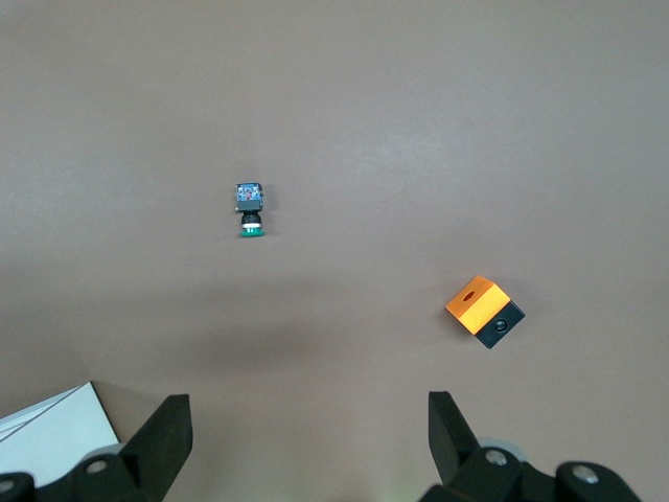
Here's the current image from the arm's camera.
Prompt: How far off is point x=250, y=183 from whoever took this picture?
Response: 59.2 cm

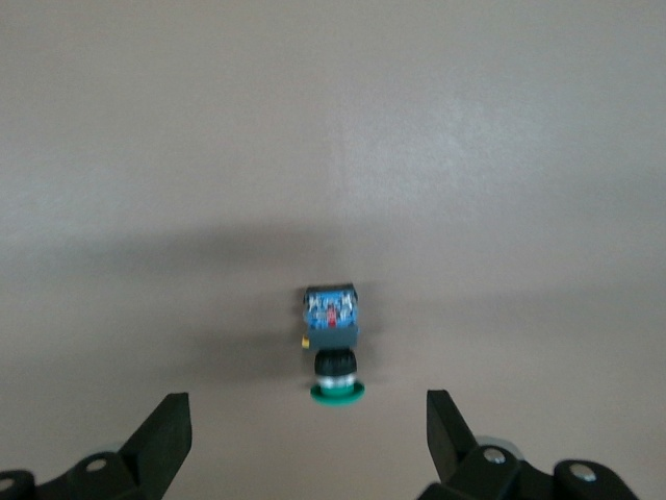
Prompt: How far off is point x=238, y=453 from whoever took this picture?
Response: 30.5 cm

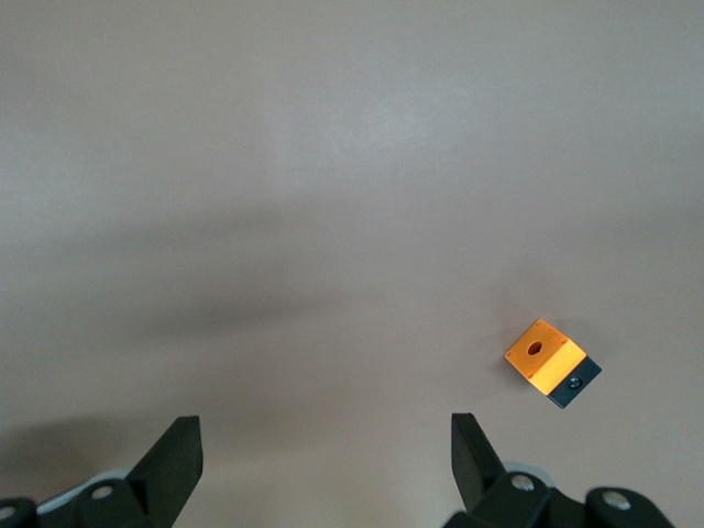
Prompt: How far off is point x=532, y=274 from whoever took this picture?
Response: 56.3 cm

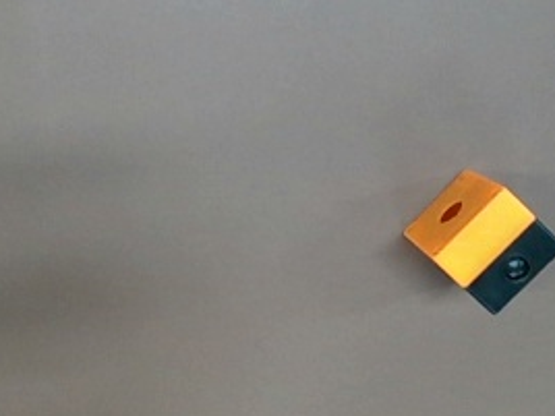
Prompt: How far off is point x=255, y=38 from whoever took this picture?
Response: 60.8 cm

